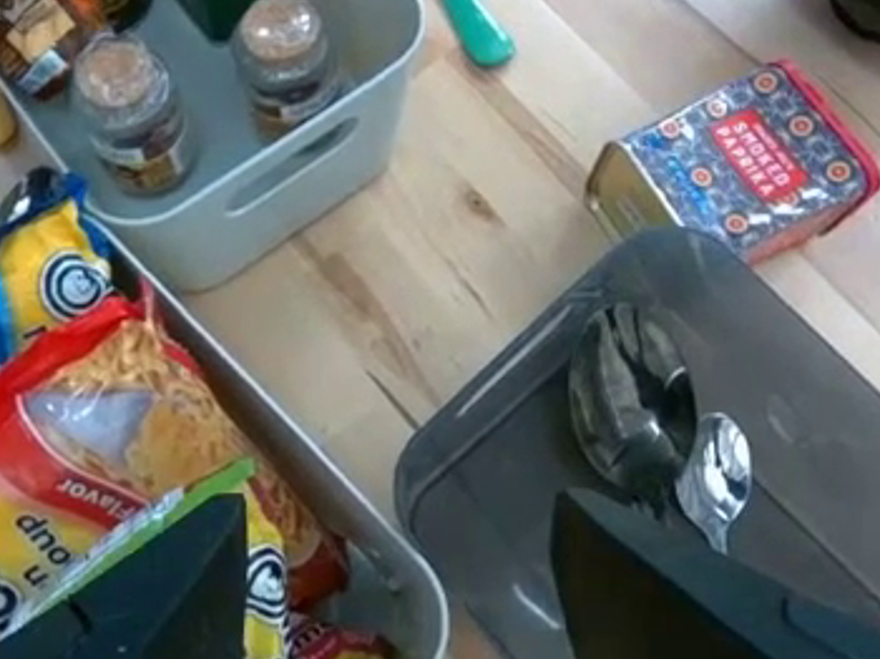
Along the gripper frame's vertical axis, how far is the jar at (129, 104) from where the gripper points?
Up by 2.0 inches
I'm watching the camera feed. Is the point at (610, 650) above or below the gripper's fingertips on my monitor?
Below
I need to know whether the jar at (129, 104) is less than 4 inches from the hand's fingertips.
No
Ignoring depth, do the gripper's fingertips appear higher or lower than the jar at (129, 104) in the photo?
Lower
